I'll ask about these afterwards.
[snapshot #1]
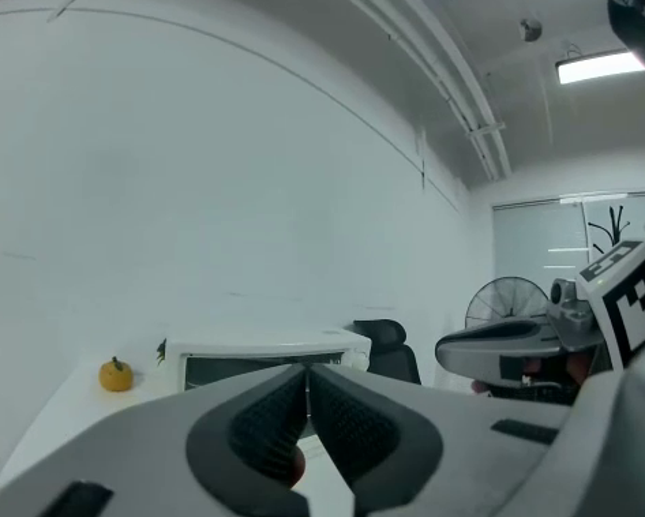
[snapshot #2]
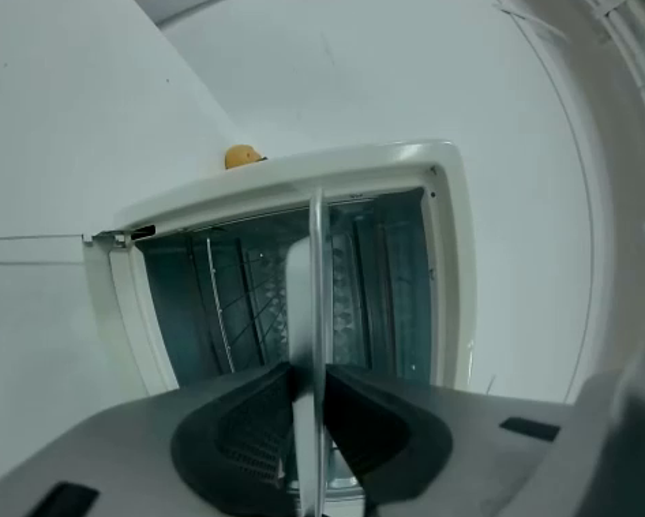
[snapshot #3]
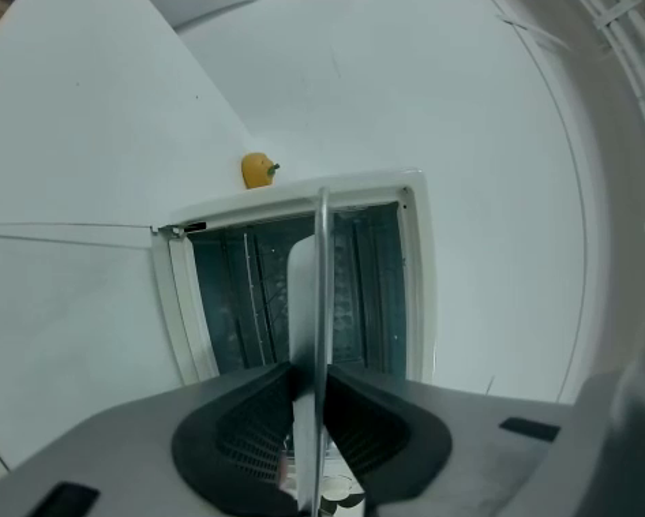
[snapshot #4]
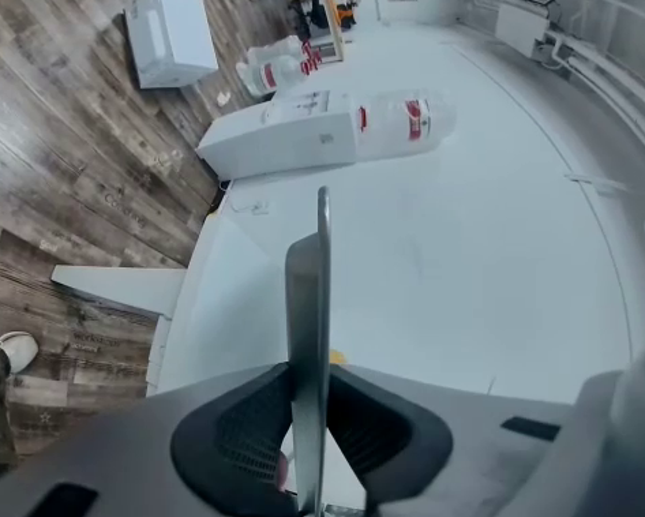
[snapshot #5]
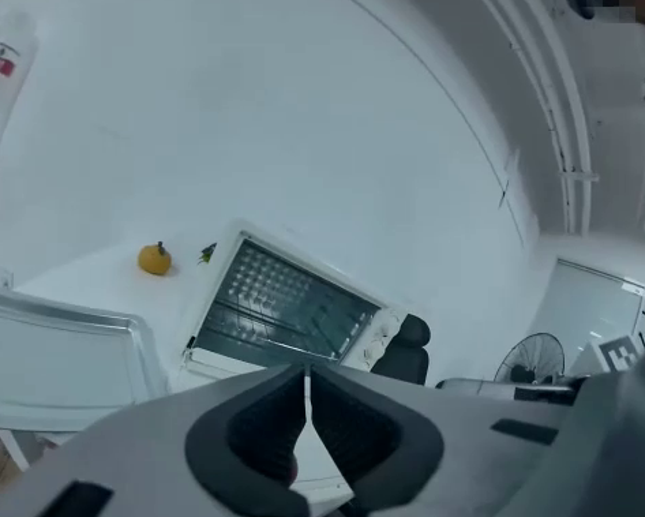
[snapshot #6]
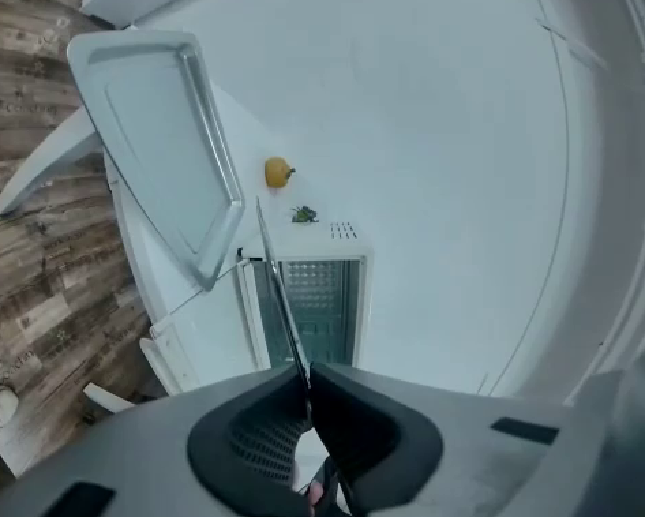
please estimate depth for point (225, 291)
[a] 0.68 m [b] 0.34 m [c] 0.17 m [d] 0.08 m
b
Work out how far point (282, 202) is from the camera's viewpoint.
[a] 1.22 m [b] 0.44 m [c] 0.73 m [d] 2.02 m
c
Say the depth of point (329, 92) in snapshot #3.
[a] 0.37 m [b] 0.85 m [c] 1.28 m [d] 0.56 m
d
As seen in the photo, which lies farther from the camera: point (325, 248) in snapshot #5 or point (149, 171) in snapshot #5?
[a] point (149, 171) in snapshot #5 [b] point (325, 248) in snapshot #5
b
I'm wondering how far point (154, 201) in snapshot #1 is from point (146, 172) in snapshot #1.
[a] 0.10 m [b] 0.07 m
a
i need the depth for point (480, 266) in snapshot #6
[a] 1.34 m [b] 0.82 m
b
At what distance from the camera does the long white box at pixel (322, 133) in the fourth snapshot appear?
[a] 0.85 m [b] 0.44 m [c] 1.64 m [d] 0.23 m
a
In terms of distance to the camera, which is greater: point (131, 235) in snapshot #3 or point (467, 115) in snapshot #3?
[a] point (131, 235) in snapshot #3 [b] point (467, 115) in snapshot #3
b
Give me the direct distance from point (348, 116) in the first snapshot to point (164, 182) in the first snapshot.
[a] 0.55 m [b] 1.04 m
b
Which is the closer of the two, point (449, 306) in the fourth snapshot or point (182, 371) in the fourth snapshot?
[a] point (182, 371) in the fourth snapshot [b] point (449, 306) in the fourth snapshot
a
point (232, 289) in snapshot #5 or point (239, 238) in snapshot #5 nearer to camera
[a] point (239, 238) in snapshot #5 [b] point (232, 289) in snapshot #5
a
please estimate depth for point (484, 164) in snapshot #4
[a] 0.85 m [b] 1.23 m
a
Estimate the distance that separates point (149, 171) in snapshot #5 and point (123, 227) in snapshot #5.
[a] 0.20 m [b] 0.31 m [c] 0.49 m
a
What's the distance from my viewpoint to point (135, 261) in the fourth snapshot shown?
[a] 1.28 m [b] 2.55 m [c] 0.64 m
c
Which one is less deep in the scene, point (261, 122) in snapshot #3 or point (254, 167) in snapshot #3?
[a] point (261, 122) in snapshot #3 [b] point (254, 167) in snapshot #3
b
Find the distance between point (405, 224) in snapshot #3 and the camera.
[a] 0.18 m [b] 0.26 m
a
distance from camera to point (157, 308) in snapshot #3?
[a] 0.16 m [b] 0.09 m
a
